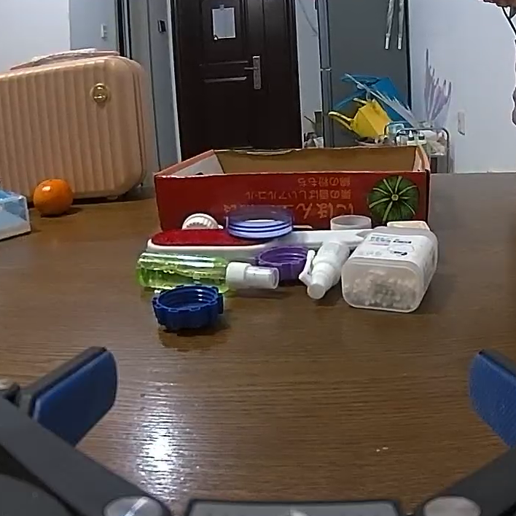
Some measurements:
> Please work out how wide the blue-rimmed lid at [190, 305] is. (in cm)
5.3 cm
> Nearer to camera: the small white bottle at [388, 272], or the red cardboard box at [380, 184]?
The small white bottle
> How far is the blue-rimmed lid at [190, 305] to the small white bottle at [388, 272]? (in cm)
15.5 cm
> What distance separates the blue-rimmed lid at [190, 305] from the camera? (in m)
0.412 m
